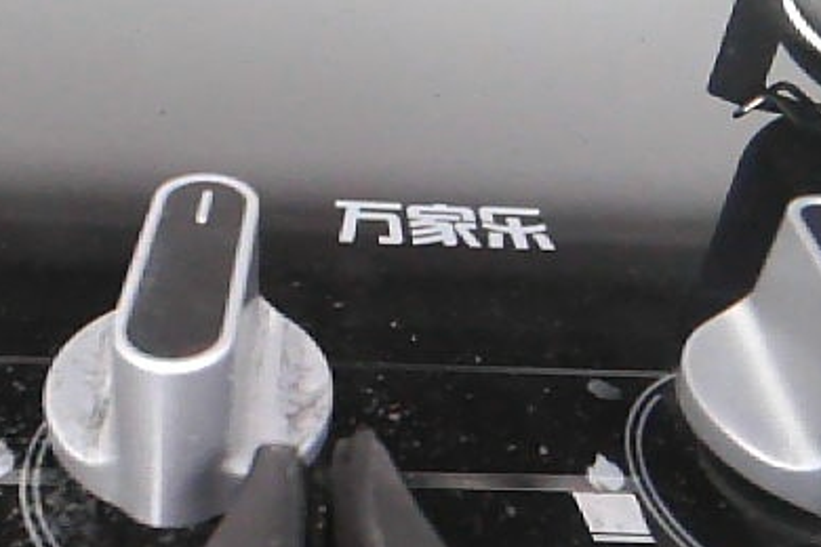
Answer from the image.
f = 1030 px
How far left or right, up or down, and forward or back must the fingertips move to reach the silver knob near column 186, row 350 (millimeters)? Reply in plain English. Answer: To get to the silver knob near column 186, row 350: 17 millimetres left, 8 millimetres up and 26 millimetres forward.
